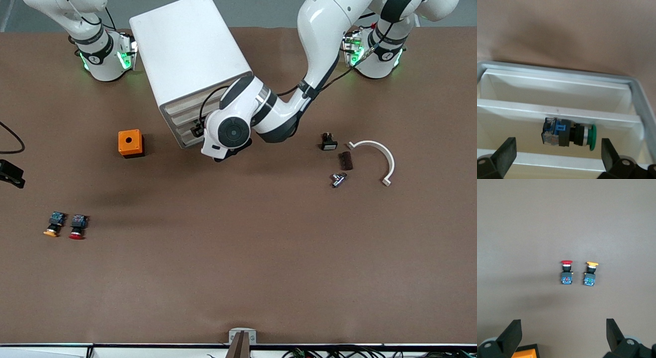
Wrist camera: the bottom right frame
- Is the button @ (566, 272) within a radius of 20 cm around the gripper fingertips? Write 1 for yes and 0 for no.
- 0
